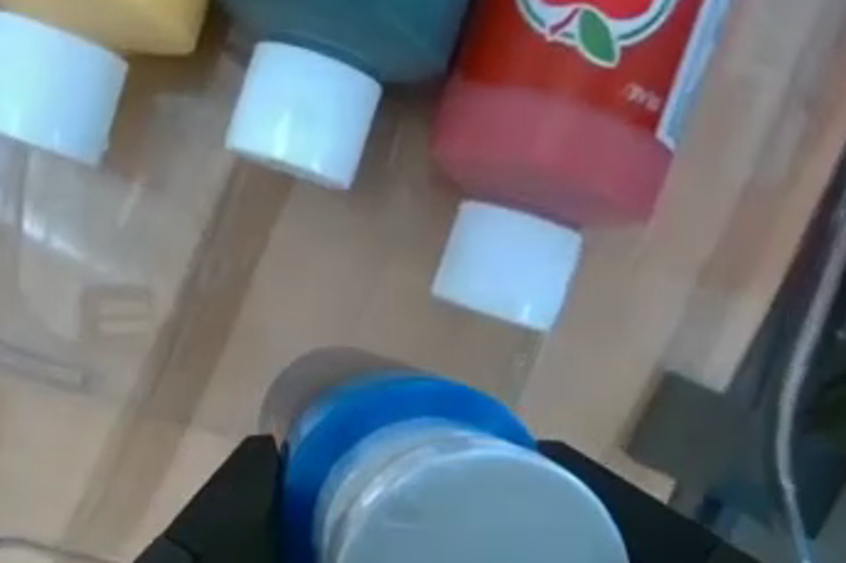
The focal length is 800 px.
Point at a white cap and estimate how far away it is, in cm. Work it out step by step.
Pixel: (308, 99)
Edges: (242, 93), (368, 135)
Apparent size = sqrt((368 - 242)^2 + (135 - 93)^2) = 133 px
Actual size: about 2.6 cm
Distance from the camera = focal length * actual size / apparent size = 800 * 2.6 / 133 = 15.6 cm
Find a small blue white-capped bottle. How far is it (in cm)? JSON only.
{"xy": [456, 556], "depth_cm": 6.9}
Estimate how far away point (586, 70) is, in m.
0.15
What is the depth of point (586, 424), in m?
0.21
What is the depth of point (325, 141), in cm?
15.4
